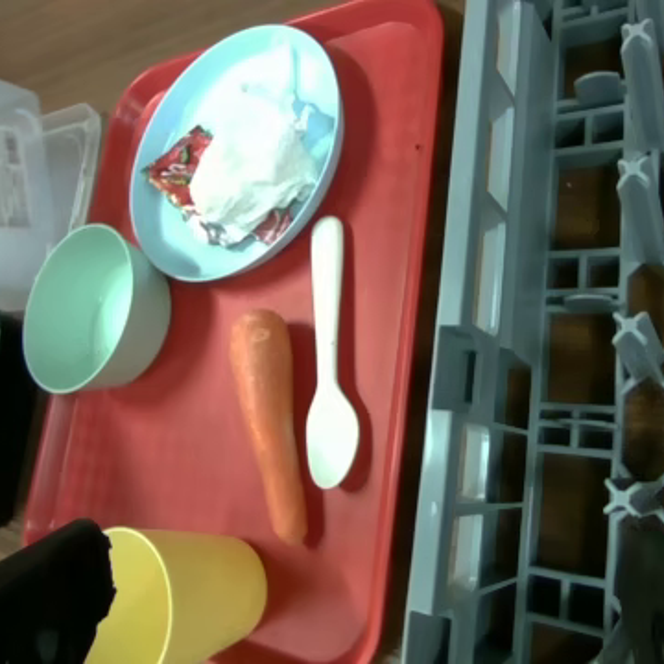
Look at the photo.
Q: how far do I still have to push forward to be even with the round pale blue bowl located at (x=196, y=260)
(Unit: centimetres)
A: 32.7
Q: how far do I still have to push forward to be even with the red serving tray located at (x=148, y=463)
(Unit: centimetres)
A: 25.6
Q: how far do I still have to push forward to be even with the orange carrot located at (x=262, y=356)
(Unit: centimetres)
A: 22.4
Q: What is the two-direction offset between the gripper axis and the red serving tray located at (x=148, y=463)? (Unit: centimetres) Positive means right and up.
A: -14.5, -17.8
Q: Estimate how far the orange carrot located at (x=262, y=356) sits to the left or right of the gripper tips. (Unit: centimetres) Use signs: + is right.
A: -5.6
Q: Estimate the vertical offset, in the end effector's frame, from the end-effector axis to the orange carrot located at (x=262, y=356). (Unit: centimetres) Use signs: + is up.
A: -8.0
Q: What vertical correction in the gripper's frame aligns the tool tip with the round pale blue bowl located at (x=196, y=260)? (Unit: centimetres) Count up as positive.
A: -5.8
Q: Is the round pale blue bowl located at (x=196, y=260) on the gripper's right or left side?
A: left
